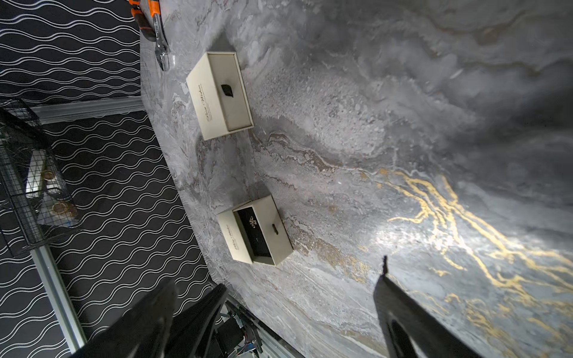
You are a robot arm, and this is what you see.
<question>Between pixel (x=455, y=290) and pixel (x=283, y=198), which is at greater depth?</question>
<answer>pixel (x=283, y=198)</answer>
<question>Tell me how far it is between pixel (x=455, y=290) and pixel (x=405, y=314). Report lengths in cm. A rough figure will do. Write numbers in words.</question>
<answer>nine centimetres</answer>
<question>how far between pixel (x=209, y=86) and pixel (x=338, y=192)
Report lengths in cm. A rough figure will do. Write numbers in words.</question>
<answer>seventeen centimetres</answer>
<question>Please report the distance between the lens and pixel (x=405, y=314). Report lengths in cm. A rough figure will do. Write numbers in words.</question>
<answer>seven centimetres</answer>
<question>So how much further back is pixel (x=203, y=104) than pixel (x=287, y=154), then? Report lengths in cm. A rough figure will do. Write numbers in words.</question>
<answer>four centimetres</answer>
